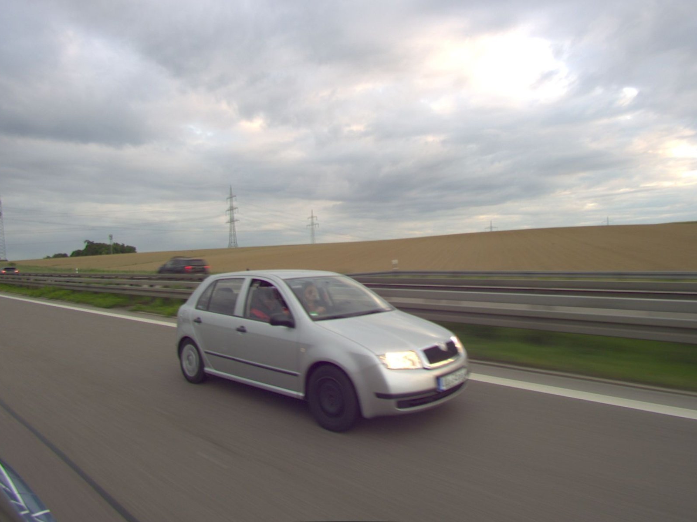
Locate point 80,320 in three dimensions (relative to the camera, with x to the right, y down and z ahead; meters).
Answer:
(-7.59, 1.65, 12.36)

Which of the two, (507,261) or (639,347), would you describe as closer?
(639,347)

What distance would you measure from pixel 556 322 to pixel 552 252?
227 ft

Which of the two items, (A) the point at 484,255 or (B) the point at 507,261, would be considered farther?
(A) the point at 484,255

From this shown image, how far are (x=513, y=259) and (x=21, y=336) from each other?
6119cm

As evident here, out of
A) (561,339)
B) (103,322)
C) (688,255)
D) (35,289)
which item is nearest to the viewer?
(561,339)

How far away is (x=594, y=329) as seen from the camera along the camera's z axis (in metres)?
6.22

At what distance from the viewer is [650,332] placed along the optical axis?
19.0 ft

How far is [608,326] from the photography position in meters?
6.14

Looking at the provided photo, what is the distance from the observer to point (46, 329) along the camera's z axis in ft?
34.7

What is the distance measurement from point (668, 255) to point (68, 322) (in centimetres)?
6322

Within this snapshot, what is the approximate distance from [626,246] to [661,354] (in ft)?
246

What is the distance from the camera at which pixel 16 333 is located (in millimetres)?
9932

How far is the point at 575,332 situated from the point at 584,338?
15 cm

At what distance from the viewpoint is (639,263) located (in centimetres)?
4842

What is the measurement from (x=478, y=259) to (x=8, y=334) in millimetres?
62163

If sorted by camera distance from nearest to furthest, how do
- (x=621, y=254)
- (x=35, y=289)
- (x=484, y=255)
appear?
(x=35, y=289)
(x=621, y=254)
(x=484, y=255)

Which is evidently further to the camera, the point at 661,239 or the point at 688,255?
the point at 661,239

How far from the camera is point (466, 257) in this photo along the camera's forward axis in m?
71.4

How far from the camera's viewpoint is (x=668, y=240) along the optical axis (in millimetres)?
73346

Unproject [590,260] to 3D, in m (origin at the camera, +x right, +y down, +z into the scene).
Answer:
(30.60, -0.06, 54.85)

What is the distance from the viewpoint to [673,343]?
612 cm

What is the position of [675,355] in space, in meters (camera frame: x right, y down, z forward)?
(4.45, 1.24, 5.90)
